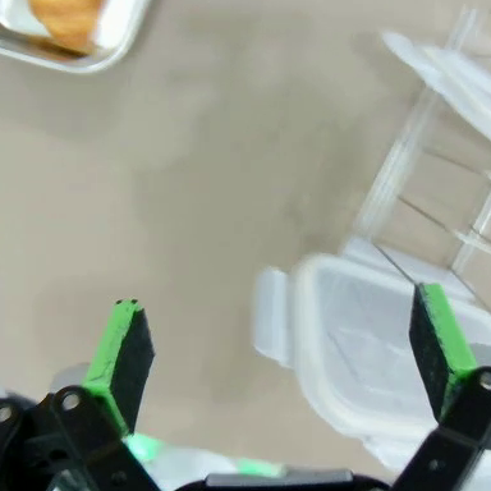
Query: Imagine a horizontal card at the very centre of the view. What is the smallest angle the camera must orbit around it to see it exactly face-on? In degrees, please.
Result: about 22 degrees
